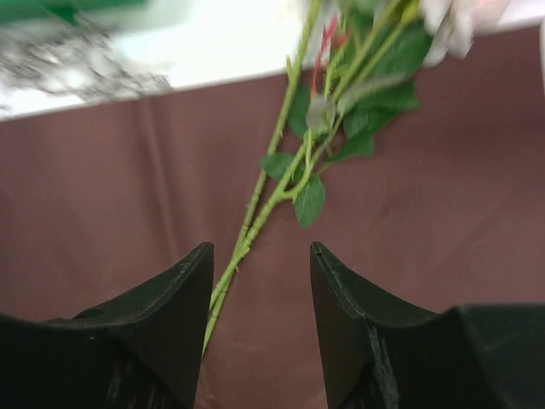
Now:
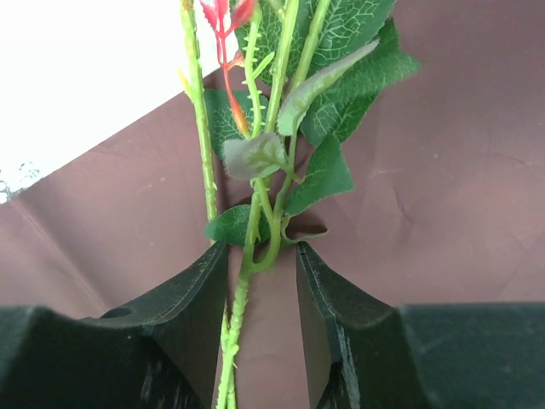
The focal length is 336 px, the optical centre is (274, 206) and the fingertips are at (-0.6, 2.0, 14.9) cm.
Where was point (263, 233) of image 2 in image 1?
[296, 177]
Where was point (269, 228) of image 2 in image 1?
[302, 173]
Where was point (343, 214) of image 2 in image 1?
[351, 185]
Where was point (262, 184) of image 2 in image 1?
[312, 138]
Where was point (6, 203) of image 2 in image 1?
[136, 101]
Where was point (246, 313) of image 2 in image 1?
[263, 230]
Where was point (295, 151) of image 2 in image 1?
[338, 132]
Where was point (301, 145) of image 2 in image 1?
[339, 136]
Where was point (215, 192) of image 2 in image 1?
[278, 138]
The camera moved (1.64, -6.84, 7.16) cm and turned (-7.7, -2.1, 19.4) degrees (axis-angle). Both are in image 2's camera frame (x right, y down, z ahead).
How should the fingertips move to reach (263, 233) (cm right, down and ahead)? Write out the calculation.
In image 1: (296, 177)
Lens distortion: small
With the camera's turn undone = (296, 177) rotated by (7.7, 2.1, -19.4) degrees = (290, 123)
Disparity in y = 123 - 233 = -110 px
Pixels from centre = 123 - 206 = -83 px
Depth = (focal length × move down - pixels from centre × move ahead) / disparity = (336 × (-6.84) - (-83) × 7.16) / (-110) = (-2298.24 - (-594.28)) / (-110) = -1703.96 / (-110) = 15.5 cm
Right of the camera = (x - centre x) × depth / focal length = (263 - 274) × 15.5 / 336 = -0.5 cm
Down from the camera = (y - centre y) × depth / focal length = (233 - 206) × 15.5 / 336 = 1.2 cm
Offset = (right, down, depth) - fingertips = (-0.5, 1.2, 15.5) - (-0.6, 2.0, 14.9) = (0.1, -0.8, 0.6) cm
Would closing now pinch that exact spot? maybe
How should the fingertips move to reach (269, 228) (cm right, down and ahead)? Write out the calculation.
In image 1: (302, 173)
Lens distortion: small
With the camera's turn undone = (302, 173) rotated by (7.7, 2.1, -19.4) degrees = (294, 117)
Disparity in y = 117 - 228 = -111 px
Pixels from centre = 117 - 206 = -89 px
Depth = (focal length × move down - pixels from centre × move ahead) / disparity = (336 × (-6.84) - (-89) × 7.16) / (-111) = (-2298.24 - (-637.24)) / (-111) = -1661 / (-111) = 15.0 cm
Right of the camera = (x - centre x) × depth / focal length = (269 - 274) × 15.0 / 336 = -0.2 cm
Down from the camera = (y - centre y) × depth / focal length = (228 - 206) × 15.0 / 336 = 1.0 cm
Offset = (right, down, depth) - fingertips = (-0.2, 1.0, 15.0) - (-0.6, 2.0, 14.9) = (0.4, -1.0, 0.1) cm
Would closing now pinch that exact spot? maybe
